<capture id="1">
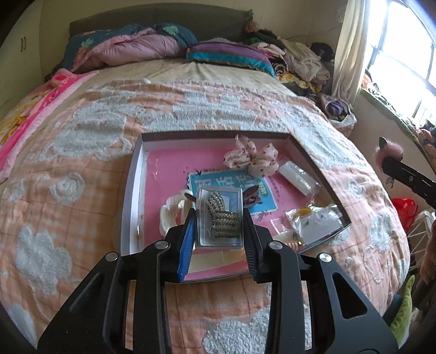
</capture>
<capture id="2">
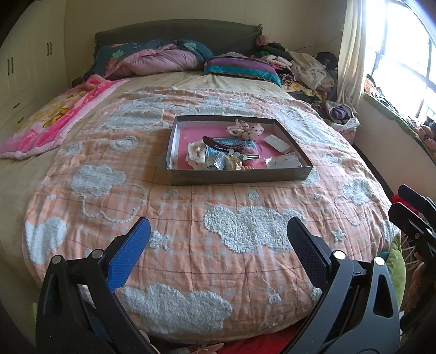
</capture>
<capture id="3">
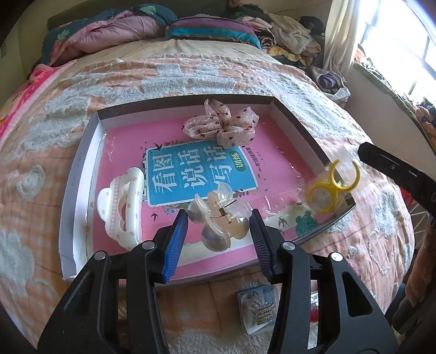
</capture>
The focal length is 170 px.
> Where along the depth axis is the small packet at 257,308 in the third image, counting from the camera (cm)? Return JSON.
{"estimate_cm": 9.9}
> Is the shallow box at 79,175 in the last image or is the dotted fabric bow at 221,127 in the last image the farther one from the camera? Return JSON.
{"estimate": "dotted fabric bow"}
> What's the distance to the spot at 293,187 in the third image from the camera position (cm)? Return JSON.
{"estimate_cm": 19.4}
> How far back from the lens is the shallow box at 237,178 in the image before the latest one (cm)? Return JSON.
{"estimate_cm": 30.8}
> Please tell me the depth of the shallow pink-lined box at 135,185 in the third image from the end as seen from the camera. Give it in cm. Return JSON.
{"estimate_cm": 21.0}
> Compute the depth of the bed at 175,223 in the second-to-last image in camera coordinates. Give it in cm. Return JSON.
{"estimate_cm": 24.5}
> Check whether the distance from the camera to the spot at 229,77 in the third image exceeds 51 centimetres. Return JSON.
{"estimate": false}
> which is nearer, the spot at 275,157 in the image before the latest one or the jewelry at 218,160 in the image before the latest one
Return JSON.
{"estimate": "jewelry at 218,160 in the image before the latest one"}
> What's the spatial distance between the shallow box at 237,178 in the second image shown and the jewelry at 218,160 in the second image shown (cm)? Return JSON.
{"estimate_cm": 5.0}
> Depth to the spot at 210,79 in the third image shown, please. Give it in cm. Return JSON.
{"estimate_cm": 35.8}
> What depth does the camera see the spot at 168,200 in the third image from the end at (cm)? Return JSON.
{"estimate_cm": 18.8}
